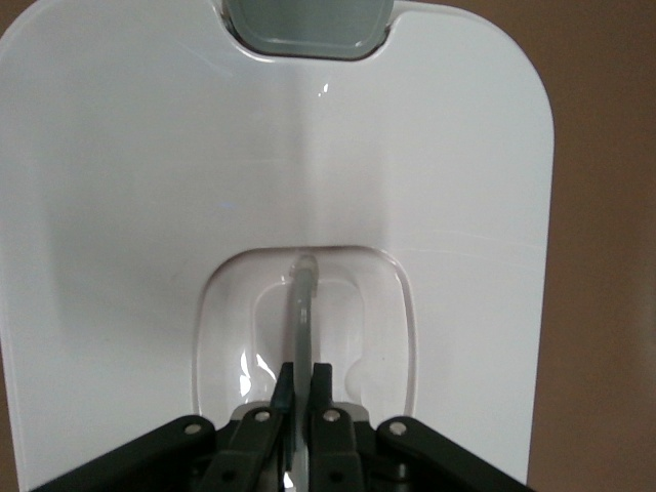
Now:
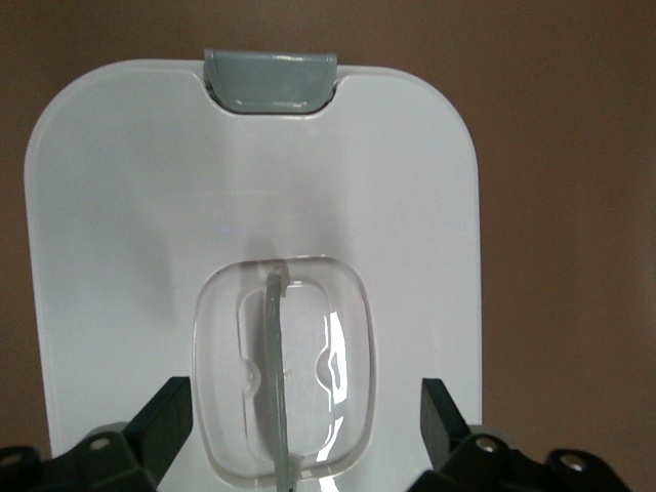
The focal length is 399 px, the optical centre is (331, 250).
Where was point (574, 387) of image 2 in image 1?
[557, 414]
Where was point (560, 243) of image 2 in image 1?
[554, 277]
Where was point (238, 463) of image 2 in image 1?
hidden
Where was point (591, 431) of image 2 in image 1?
[572, 455]
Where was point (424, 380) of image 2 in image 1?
on the gripper
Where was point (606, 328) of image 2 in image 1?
[597, 361]
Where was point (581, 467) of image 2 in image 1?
on the gripper
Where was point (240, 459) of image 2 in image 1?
hidden
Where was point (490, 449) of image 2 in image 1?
on the gripper
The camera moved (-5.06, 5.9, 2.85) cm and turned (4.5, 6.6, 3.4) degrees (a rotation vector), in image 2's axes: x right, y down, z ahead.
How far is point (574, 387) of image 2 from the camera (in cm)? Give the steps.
Match in image 1: (557, 414)
Lens distortion: small
Corrected for the turn = (557, 414) rotated by (-4.5, -6.6, -3.4) degrees = (516, 429)
Shift in x = 516 − 574 = -58 px
Pixels from centre = 516 − 331 = 185 px
Depth = (focal length × move right − pixels from centre × move ahead) / shift = (399 × (-5.06) − 185 × 2.85) / (-58) = (-2018.94 − 527.25) / (-58) = -2546.19 / (-58) = 43.9 cm
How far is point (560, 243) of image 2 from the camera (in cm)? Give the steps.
Match in image 1: (554, 277)
Lens distortion: small
Corrected for the turn = (554, 277) rotated by (-4.5, -6.6, -3.4) degrees = (500, 295)
Shift in x = 500 − 560 = -60 px
Pixels from centre = 500 − 331 = 169 px
Depth = (focal length × move right − pixels from centre × move ahead) / shift = (399 × (-5.06) − 169 × 2.85) / (-60) = (-2018.94 − 481.65) / (-60) = -2500.59 / (-60) = 41.7 cm
